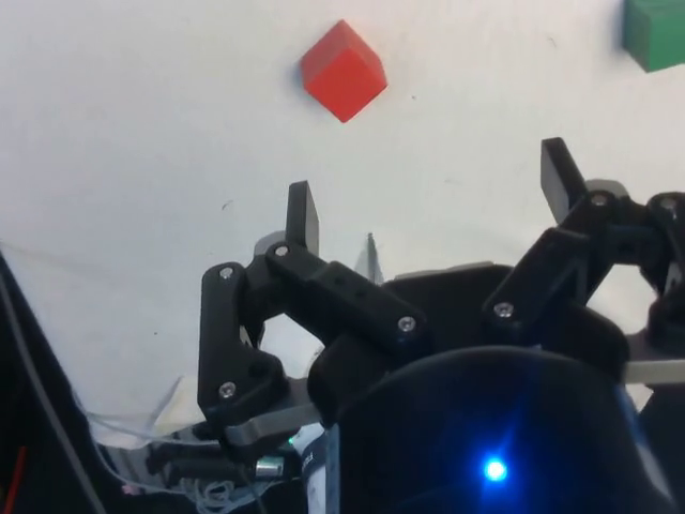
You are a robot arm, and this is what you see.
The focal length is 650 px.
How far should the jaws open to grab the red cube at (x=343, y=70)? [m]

0.066 meters

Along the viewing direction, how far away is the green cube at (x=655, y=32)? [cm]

Somewhere near 51.6 centimeters.

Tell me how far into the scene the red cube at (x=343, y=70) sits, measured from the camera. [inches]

I'd estimate 20.2 inches.

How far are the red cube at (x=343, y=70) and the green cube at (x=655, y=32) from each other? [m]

It comes to 0.248 meters.

